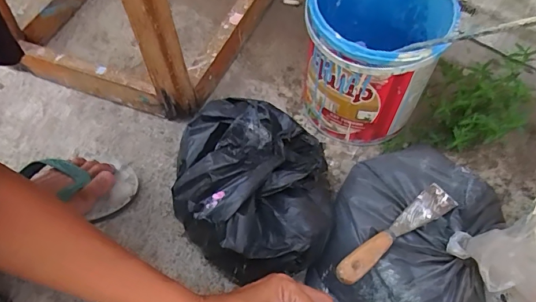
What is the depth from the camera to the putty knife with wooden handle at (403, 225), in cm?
47.2
